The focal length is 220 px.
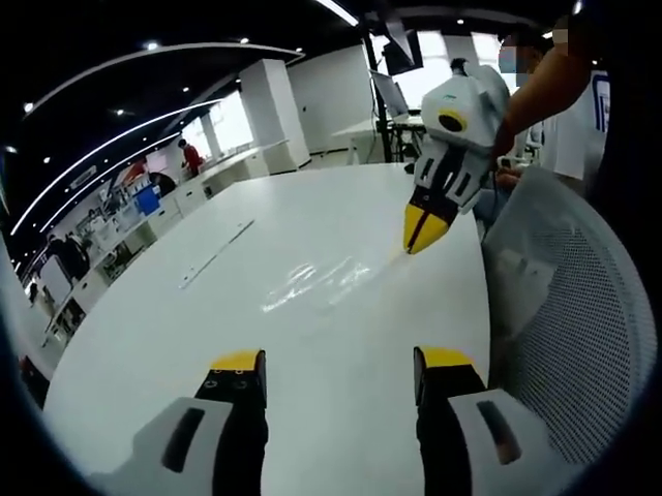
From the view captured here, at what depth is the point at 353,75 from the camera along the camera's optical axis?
367.7 cm

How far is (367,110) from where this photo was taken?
13.270 ft

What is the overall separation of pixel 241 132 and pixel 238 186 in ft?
16.408

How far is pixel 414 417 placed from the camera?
0.510ft

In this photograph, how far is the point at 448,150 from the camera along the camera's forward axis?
0.194 meters

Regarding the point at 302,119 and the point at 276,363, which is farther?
the point at 302,119

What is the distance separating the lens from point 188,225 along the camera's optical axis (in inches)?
30.36

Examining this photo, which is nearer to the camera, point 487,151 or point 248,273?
point 487,151

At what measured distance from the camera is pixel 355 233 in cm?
43.9

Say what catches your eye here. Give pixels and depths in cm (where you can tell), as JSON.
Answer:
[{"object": "white counter", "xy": [341, 341], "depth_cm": 25.2}, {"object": "thin strip", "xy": [215, 253], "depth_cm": 50.4}, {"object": "clear zip bag", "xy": [317, 284]}, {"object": "grey mesh chair", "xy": [578, 341]}]

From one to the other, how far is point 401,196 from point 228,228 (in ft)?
1.676

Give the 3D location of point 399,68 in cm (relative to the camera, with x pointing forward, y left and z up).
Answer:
(124.3, -49.6, 140.6)

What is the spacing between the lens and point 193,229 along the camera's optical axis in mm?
703

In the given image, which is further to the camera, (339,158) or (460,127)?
(339,158)

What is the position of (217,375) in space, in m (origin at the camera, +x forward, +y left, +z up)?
(0.075, 0.052, -0.056)

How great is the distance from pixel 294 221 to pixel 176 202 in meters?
2.133

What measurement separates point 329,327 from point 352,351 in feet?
0.162

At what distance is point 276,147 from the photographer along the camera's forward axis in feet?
12.848
